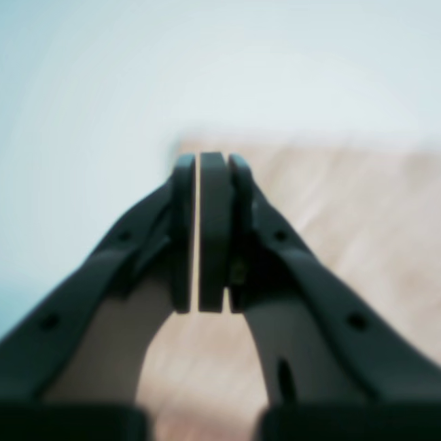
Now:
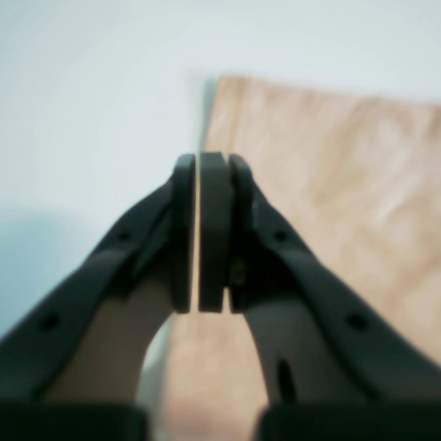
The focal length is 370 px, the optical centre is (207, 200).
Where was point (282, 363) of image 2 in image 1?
on the gripper
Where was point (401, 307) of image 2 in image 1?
hidden
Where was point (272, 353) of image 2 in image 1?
on the gripper
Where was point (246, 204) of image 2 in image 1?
on the gripper
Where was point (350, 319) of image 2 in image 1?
on the gripper
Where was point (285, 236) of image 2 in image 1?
on the gripper
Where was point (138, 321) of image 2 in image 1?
on the gripper
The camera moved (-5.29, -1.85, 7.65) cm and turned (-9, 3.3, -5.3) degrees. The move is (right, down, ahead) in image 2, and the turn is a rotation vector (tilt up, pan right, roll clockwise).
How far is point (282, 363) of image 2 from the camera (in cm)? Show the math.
Same point in image 1: it moves with the camera, so can't triangulate
Depth ≈ 8.2 cm
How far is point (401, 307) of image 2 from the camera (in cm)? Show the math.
Same point in image 1: hidden, so can't triangulate
Depth ≈ 18.0 cm
